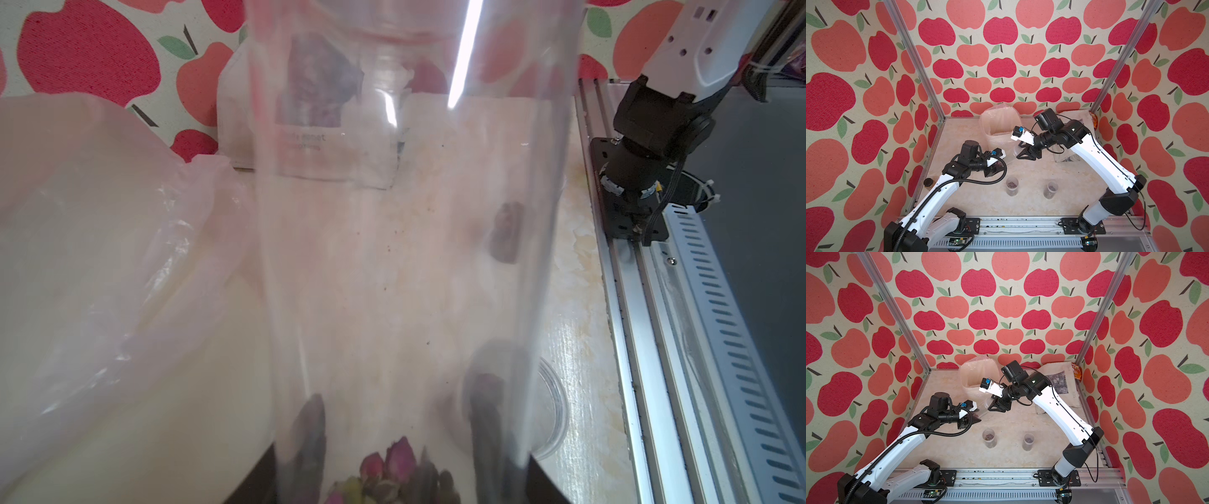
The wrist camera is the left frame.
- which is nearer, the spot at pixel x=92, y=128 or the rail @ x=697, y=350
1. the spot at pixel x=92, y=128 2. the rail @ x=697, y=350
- 1.
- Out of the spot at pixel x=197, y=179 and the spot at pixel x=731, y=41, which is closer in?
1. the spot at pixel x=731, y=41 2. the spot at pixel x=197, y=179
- 2.
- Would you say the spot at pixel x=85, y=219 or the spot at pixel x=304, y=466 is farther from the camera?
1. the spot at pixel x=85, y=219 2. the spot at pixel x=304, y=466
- 1.
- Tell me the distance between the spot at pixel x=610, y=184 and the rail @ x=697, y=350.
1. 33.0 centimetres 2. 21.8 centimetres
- 2.
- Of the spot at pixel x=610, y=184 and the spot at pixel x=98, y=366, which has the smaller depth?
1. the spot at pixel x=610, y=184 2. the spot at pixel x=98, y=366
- 2.
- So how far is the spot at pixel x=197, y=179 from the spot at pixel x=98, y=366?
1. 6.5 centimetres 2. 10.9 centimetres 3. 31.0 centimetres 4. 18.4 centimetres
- 2.
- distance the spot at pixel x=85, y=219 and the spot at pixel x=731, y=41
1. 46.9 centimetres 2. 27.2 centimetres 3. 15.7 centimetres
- 1.
